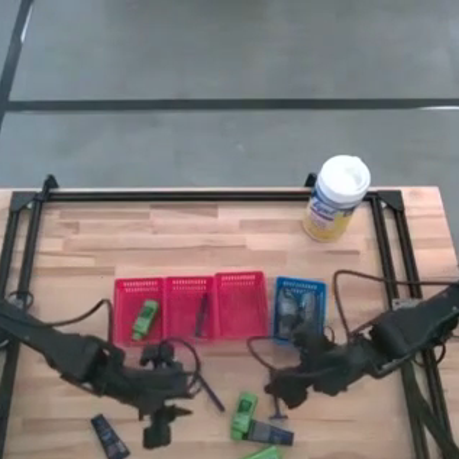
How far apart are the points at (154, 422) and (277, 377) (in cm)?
22.0
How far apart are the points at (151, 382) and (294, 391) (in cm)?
23.4
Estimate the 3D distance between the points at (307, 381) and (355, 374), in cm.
13.6
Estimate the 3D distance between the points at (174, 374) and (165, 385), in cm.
2.3
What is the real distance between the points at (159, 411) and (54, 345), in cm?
22.6
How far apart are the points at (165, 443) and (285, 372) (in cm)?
22.9
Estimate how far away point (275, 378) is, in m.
0.761
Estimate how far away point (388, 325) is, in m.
0.697
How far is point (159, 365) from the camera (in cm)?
79.5
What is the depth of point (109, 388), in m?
0.712
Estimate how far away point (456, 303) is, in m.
0.674
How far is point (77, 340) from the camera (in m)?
0.707
